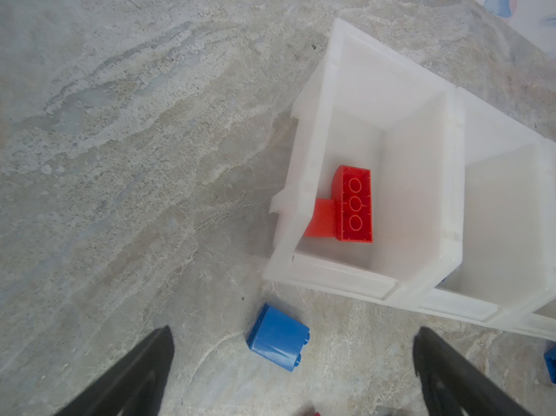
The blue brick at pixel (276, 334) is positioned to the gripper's left.
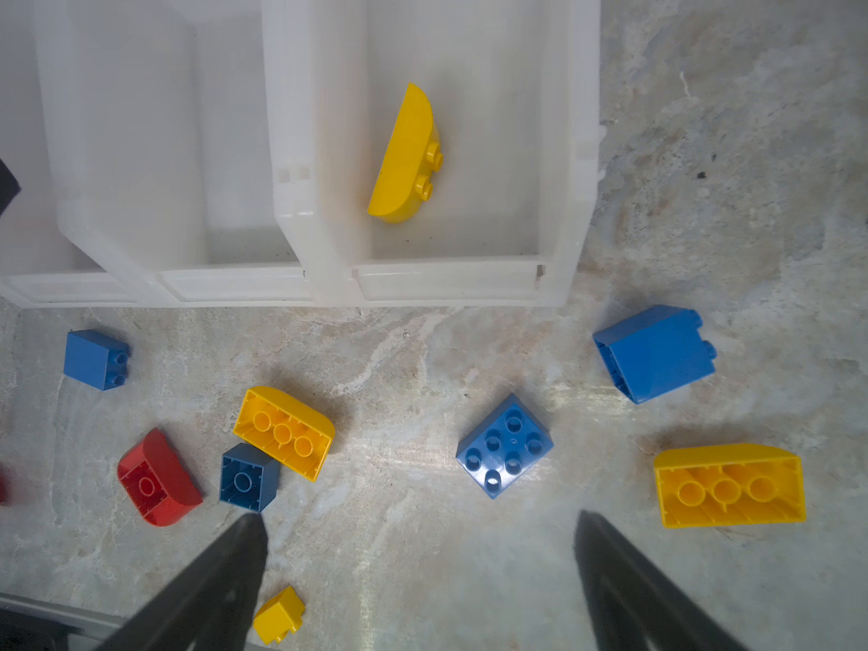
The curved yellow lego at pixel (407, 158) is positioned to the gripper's left.
